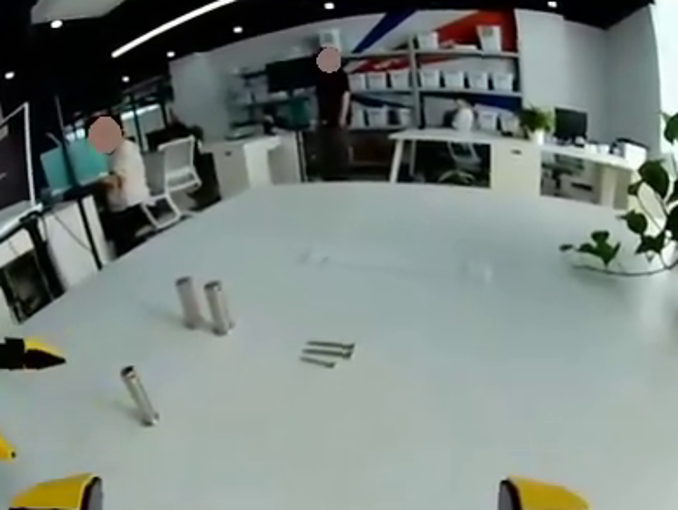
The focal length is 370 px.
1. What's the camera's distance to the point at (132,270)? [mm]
Somewhere near 639 millimeters.
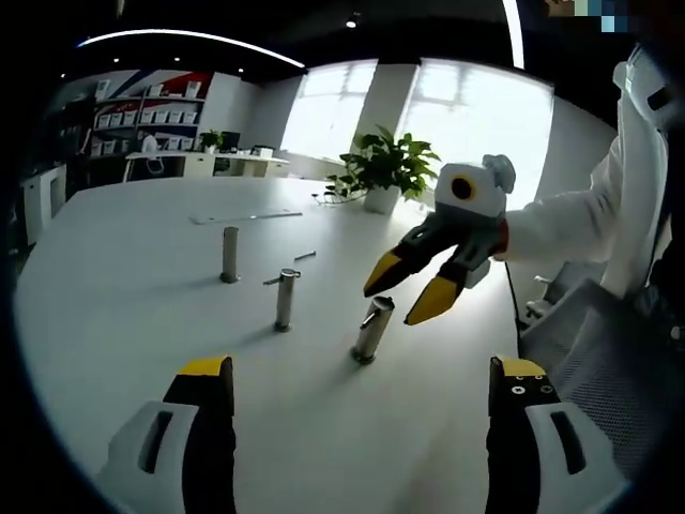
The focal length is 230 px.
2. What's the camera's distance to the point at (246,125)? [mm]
Somewhere near 4451 millimeters.
